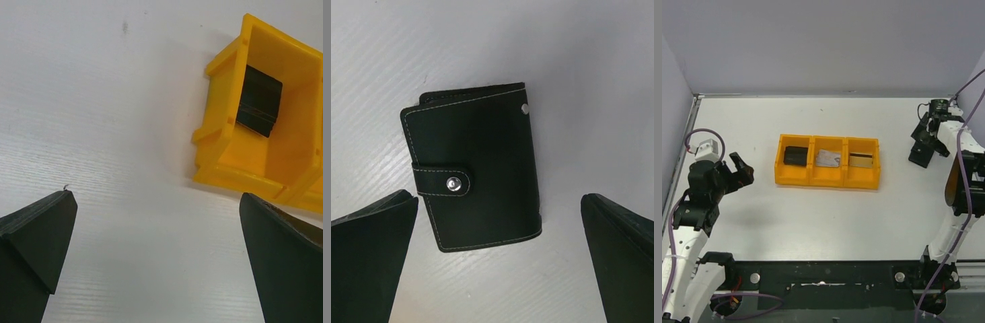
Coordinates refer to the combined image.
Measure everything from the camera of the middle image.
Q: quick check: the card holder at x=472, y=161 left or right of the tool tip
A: In the photo, the card holder at x=472, y=161 is found to the left of the gripper.
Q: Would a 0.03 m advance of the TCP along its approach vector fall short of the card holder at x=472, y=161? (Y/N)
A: Y
